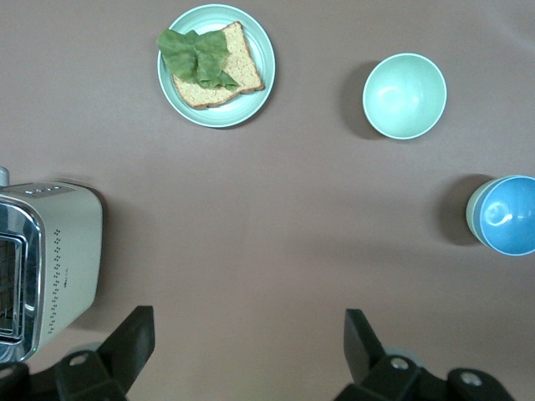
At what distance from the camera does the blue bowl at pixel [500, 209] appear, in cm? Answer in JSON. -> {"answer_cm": 58.1}
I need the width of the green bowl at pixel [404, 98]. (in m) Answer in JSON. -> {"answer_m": 0.134}
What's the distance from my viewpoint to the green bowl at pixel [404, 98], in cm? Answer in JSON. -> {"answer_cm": 56.2}
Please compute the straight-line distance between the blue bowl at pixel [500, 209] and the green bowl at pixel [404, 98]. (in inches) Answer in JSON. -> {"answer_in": 10.5}
